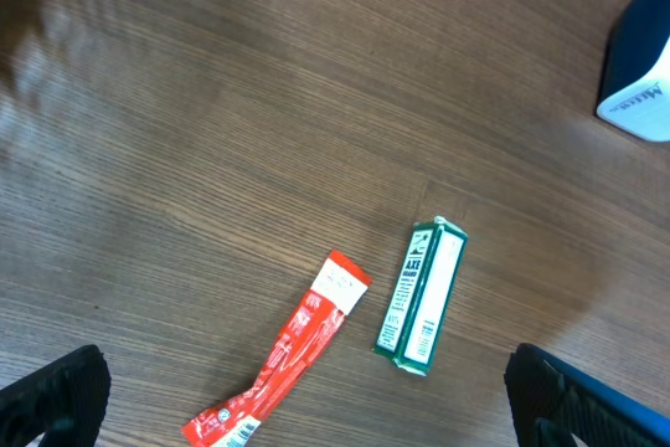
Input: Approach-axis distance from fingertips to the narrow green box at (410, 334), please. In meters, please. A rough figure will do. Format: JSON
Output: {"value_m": 0.13}
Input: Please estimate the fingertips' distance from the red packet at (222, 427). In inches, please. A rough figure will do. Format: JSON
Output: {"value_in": 7}
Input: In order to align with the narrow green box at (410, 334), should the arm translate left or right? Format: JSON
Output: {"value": "right"}
